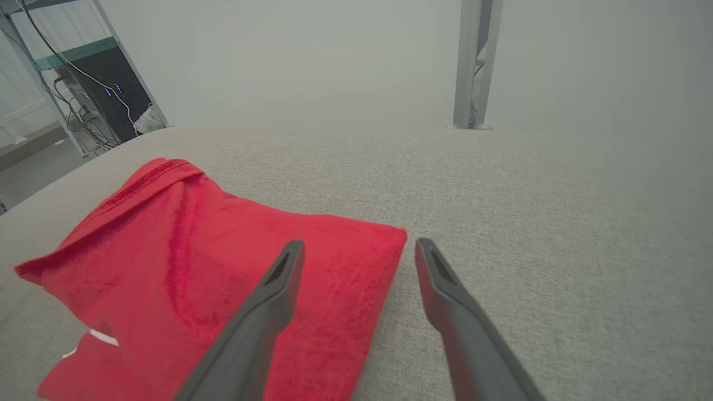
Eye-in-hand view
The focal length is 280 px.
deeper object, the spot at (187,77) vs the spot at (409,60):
spot at (187,77)
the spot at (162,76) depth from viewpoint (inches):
33.4
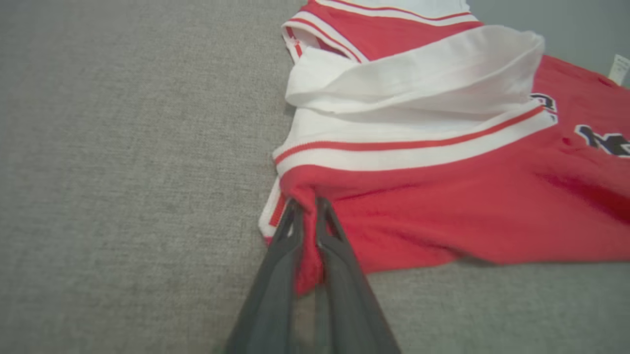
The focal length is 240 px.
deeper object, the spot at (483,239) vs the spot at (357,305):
spot at (483,239)
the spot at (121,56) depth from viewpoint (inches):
5.2
